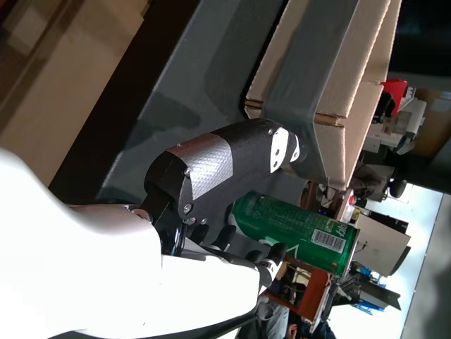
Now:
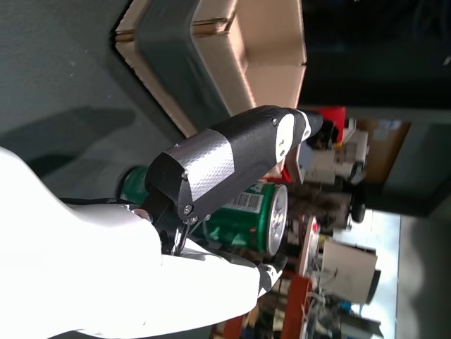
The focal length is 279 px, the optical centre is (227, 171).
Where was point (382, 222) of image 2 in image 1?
[422, 196]
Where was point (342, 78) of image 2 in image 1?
[410, 40]
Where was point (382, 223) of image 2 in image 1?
[422, 198]
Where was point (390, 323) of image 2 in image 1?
[408, 295]
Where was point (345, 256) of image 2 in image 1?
[377, 231]
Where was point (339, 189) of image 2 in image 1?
[382, 158]
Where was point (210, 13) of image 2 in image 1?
[331, 107]
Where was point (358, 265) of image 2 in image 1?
[389, 241]
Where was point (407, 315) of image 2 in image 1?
[427, 288]
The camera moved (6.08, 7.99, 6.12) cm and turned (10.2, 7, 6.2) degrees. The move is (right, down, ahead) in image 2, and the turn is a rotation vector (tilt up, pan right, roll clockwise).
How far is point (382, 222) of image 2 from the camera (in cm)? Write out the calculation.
Match in image 1: (422, 196)
Lens distortion: small
Corrected for the turn = (422, 196) rotated by (-10.2, -7, -6.2) degrees = (383, 225)
Parallax in y = 225 − 222 = 3 px, too small to triangulate
Depth ≈ 525.3 cm
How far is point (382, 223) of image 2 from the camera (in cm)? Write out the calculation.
Match in image 1: (422, 198)
Lens distortion: small
Corrected for the turn = (422, 198) rotated by (-10.2, -7, -6.2) degrees = (383, 227)
Parallax in y = 227 − 223 = 4 px, too small to triangulate
Depth ≈ 523.9 cm
